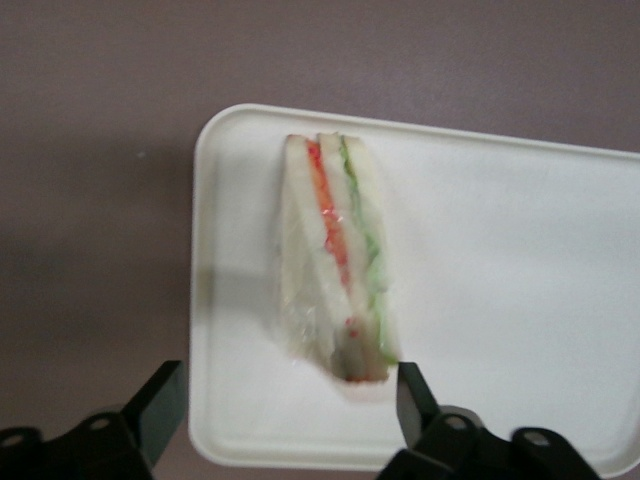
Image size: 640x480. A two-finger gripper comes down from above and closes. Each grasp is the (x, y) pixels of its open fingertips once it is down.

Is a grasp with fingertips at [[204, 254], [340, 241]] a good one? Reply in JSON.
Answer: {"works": false, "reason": "finger_hits_object"}

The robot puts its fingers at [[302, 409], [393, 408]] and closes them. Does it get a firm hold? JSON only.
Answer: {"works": false, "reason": "misses"}

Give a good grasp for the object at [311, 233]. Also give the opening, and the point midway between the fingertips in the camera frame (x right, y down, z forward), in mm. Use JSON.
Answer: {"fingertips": [[276, 305], [426, 296]], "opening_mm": 76, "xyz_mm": [15, 28, 194]}

